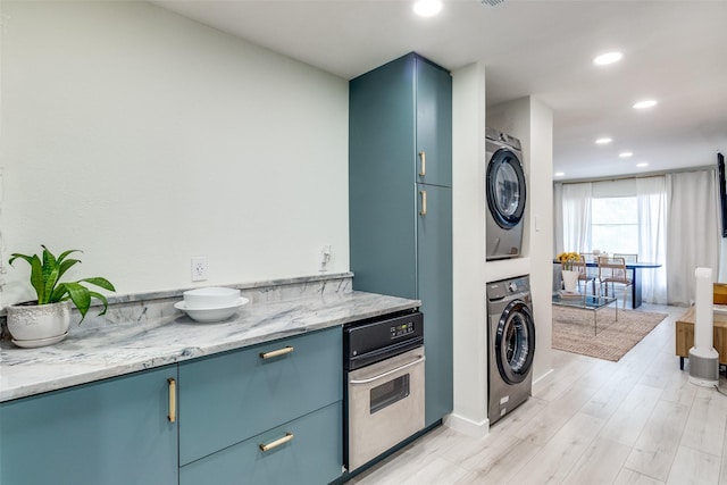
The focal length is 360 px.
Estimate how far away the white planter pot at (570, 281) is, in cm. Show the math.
Opposite edges: (569, 270), (570, 292)
Real size ~ 27.2 cm
Size in pixels = sqrt((570 - 569)**2 + (292 - 270)**2) = 22 px
Distance = focal length * real size / size in pixels = 360 * 27.2 / 22 = 445.1 cm
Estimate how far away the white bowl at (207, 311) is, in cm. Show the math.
Opposite edges: (175, 307), (249, 301)
Real size ~ 32.8 cm
Size in pixels = sqrt((249 - 175)**2 + (307 - 301)**2) = 74 px
Distance = focal length * real size / size in pixels = 360 * 32.8 / 74 = 159.6 cm
